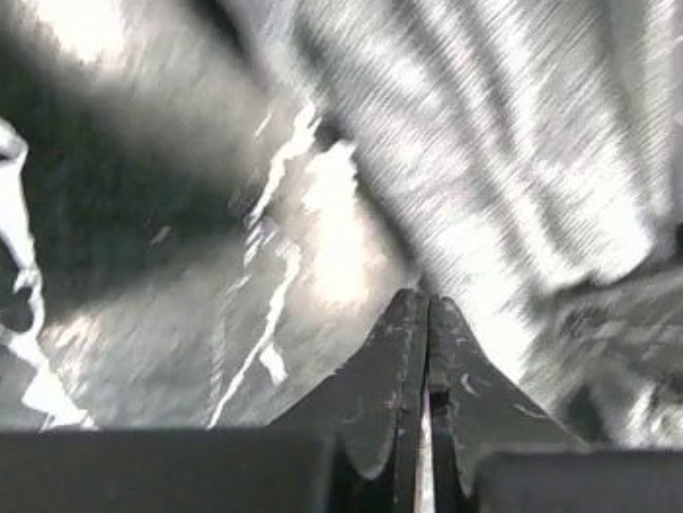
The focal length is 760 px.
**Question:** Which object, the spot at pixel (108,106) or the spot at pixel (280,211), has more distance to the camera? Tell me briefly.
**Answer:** The spot at pixel (280,211) is the more distant one.

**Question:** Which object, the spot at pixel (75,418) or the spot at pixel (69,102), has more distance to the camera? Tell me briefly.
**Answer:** The spot at pixel (75,418) is the more distant one.

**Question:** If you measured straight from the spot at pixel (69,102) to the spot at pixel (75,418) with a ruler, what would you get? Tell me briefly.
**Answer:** approx 2.5 inches

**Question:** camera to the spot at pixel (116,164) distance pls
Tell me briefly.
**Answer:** Around 5.7 inches.

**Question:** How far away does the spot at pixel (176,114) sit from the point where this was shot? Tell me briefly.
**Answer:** The depth is 5.8 inches.

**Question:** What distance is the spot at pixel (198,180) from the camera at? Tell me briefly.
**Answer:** It's about 6.1 inches away.

